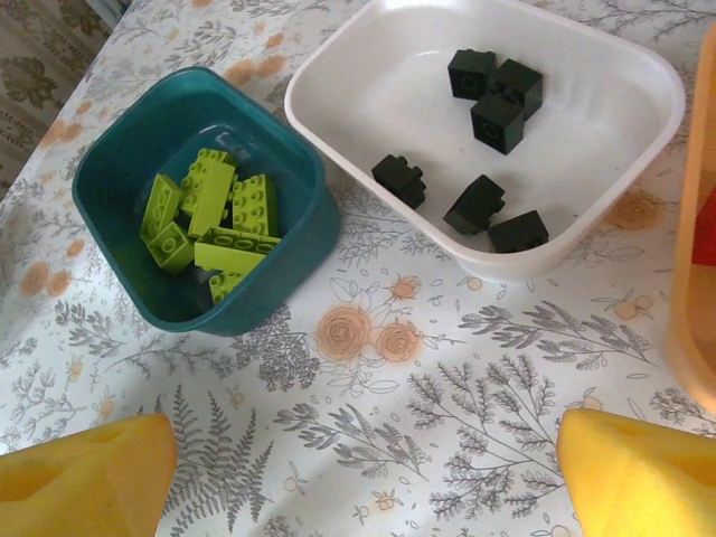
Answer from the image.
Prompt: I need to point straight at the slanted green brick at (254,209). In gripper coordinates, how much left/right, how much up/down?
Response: In the gripper's frame, pointing the fingers straight at the slanted green brick at (254,209) calls for a shift of 0.085 metres left and 0.035 metres down.

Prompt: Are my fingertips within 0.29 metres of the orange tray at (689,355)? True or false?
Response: true

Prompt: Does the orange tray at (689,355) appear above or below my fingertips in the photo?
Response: The orange tray at (689,355) appears above the fingertips in the photo.

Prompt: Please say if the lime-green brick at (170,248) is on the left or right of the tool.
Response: Confirmed: left.

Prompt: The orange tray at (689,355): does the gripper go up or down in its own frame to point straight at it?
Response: In the end effector's frame, the vertical direction toward the orange tray at (689,355) is down.

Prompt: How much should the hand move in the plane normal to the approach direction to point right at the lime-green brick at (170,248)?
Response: To center the lime-green brick at (170,248) on the tool axis, the gripper moves 0.160 metres left and 0.069 metres down.

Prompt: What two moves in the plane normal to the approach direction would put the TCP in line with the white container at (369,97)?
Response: 0.009 metres right and 0.045 metres up should do it.

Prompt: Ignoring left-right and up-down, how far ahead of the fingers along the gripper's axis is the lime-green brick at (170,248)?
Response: Estimated 0.271 metres.

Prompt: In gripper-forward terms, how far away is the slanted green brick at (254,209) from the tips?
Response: Approximately 0.271 metres.

